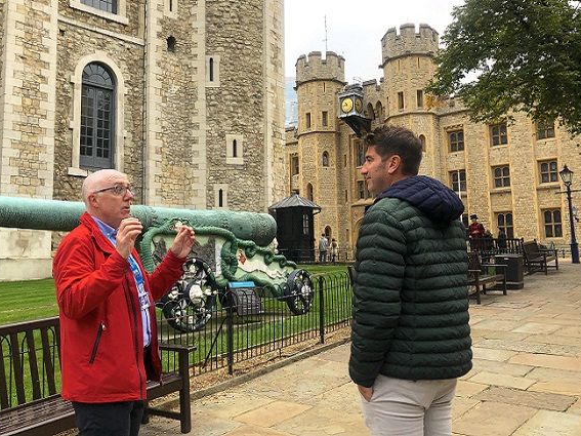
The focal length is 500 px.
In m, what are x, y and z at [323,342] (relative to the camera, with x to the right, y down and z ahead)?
(0.44, 1.65, 6.67)

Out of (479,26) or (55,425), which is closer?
(55,425)

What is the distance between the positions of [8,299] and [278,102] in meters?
14.8

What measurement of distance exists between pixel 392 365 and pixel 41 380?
4688 millimetres

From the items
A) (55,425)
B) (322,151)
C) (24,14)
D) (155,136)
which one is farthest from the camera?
(322,151)

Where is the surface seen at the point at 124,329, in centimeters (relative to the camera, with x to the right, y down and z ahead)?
(-72, 49, 216)

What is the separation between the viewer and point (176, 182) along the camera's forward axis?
787 inches

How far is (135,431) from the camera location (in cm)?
244

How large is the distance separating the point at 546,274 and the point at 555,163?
2082 centimetres

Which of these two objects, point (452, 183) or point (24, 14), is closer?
point (24, 14)

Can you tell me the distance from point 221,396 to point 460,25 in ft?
54.0

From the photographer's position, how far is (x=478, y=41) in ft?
55.9

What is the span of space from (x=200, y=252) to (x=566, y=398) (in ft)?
16.7

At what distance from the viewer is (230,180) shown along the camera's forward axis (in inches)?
804

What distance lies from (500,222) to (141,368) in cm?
3766

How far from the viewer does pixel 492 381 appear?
4982 millimetres

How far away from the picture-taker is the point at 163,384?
12.1 ft

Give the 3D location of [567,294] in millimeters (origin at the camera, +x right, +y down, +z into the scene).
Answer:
(6169, 1714, 11252)

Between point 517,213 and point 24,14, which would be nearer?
point 24,14

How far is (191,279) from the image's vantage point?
7082 millimetres

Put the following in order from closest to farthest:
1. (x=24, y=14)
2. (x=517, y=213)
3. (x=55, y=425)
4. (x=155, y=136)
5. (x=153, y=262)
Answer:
(x=55, y=425)
(x=153, y=262)
(x=24, y=14)
(x=155, y=136)
(x=517, y=213)

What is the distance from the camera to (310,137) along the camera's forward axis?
44101mm

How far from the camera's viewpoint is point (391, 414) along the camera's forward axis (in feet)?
6.58
